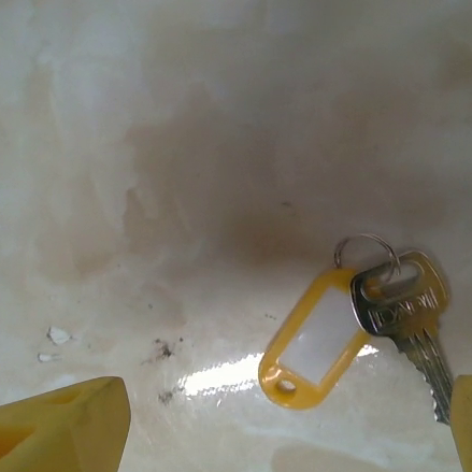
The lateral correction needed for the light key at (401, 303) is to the right.
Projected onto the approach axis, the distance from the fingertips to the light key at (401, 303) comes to 2.6 centimetres.
